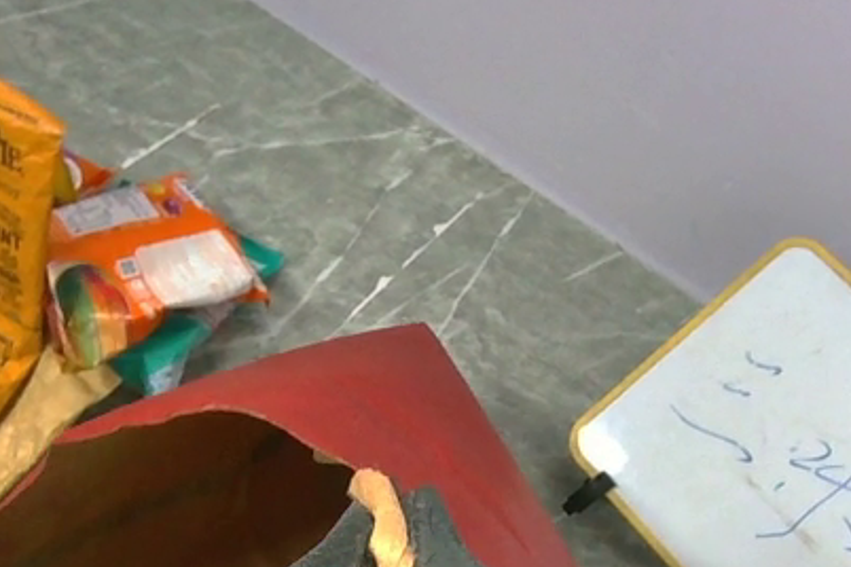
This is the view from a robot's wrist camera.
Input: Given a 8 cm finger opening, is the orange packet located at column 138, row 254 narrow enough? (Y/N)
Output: N
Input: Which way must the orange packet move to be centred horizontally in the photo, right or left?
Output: Right
